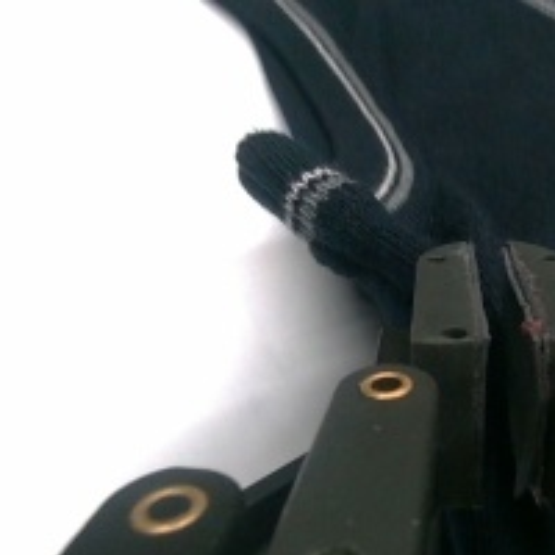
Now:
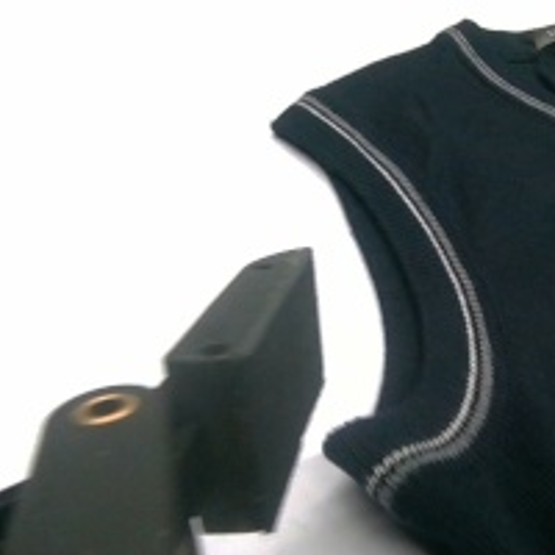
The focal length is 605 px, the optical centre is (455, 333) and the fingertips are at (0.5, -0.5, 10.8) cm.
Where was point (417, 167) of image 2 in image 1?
[344, 29]
